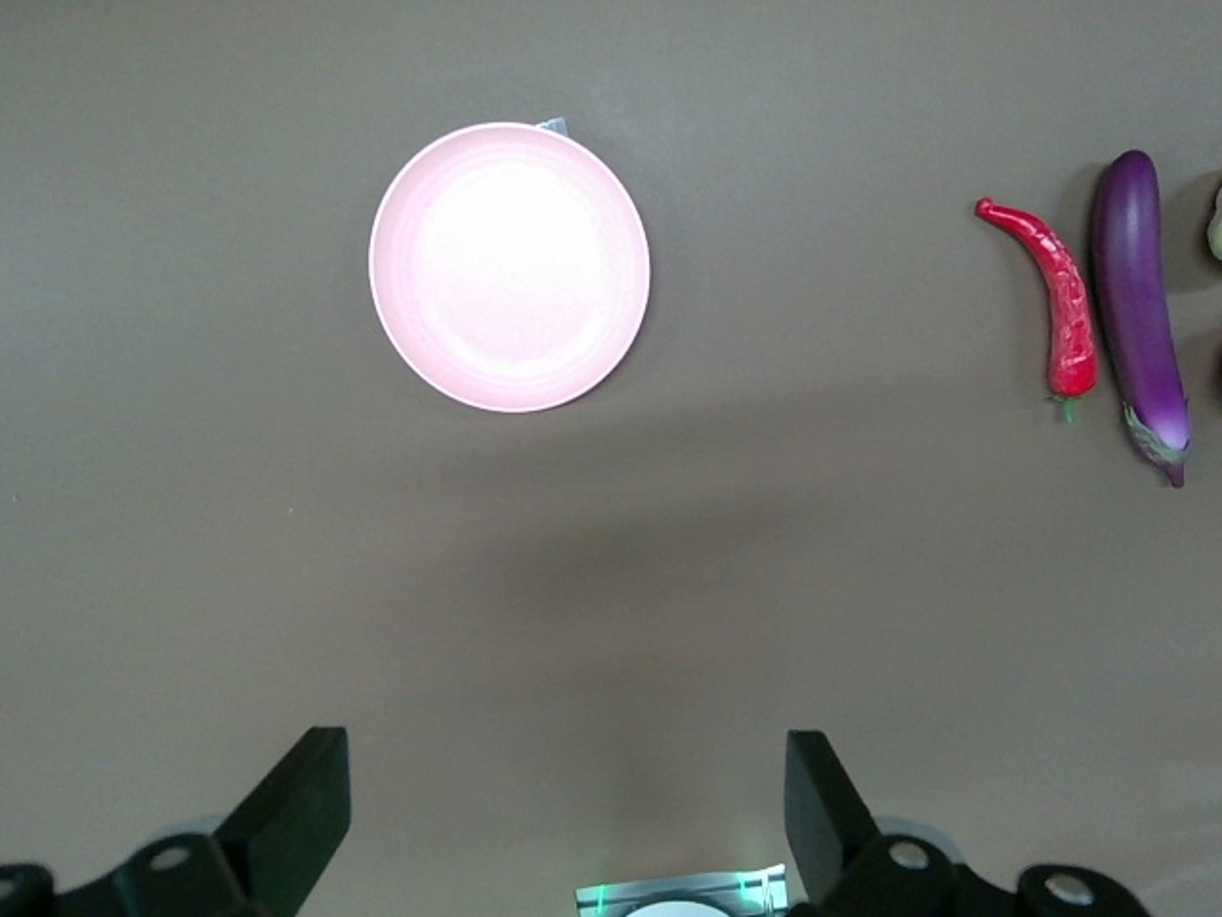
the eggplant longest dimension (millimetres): 232
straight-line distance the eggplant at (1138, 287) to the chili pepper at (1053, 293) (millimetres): 54
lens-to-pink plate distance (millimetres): 539
